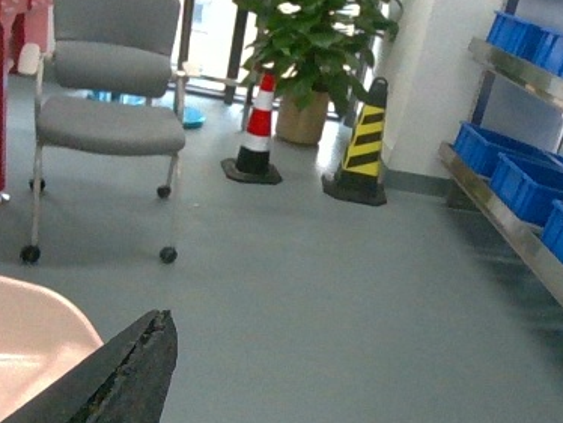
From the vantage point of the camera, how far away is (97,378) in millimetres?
83

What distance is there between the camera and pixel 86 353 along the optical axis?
0.936 ft

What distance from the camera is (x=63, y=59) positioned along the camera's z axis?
7.725ft

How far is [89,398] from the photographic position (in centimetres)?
7.9

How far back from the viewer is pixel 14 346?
0.948ft

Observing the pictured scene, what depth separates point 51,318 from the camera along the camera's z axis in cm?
29.1
